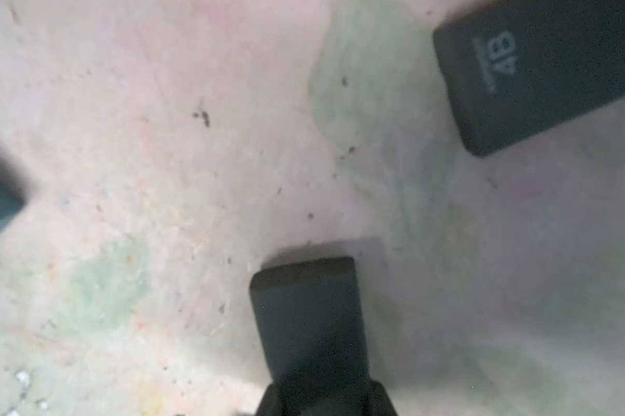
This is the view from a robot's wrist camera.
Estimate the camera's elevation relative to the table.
~0.08m.
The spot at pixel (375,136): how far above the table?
~0.00m.
